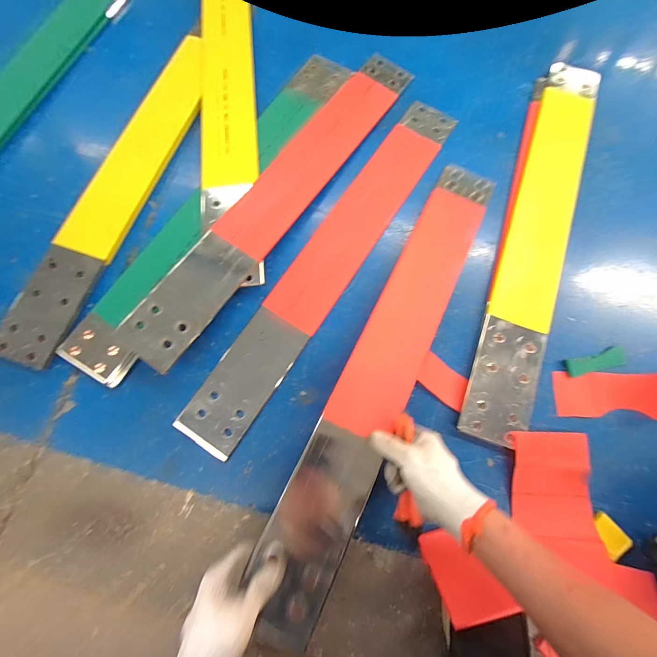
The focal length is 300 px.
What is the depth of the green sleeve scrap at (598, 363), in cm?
48.6
